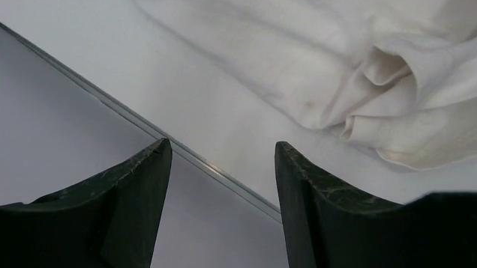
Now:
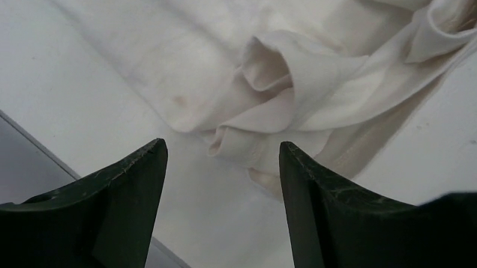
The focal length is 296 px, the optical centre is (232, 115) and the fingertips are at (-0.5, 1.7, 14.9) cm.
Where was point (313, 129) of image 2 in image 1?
[435, 107]
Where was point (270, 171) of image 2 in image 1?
[397, 148]
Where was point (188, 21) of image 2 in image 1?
[306, 42]
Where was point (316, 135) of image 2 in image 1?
[437, 112]
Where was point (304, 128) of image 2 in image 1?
[426, 107]
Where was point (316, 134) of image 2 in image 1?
[438, 110]
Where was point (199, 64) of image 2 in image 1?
[320, 73]
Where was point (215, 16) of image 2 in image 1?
[329, 34]
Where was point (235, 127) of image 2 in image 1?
[363, 115]
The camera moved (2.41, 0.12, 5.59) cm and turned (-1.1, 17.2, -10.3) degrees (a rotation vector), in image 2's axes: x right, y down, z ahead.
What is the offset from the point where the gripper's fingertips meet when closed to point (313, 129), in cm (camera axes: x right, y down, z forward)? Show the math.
Match in image 1: (435, 107)
Lens distortion: small, but there's too little parallax to triangulate reliably
Depth ≈ 14.7 cm
Right of the camera = (x - centre x) × depth / focal length = (313 - 232) × 14.7 / 296 = 4.0 cm
Down from the camera = (y - centre y) × depth / focal length = (129 - 115) × 14.7 / 296 = 0.7 cm
Offset = (right, down, depth) - fingertips = (4.0, 0.7, 14.7) - (-0.5, 1.7, 14.9) = (4.5, -1.0, -0.2) cm
Would closing now pinch that exact spot? maybe
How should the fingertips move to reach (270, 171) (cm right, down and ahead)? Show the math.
Match in image 1: (397, 148)
Lens distortion: small, but there's too little parallax to triangulate reliably
Depth ≈ 18.6 cm
Right of the camera = (x - centre x) × depth / focal length = (270 - 232) × 18.6 / 296 = 2.4 cm
Down from the camera = (y - centre y) × depth / focal length = (171 - 115) × 18.6 / 296 = 3.5 cm
Offset = (right, down, depth) - fingertips = (2.4, 3.5, 18.6) - (-0.5, 1.7, 14.9) = (2.9, 1.8, 3.7) cm
Would closing now pinch that exact spot? no
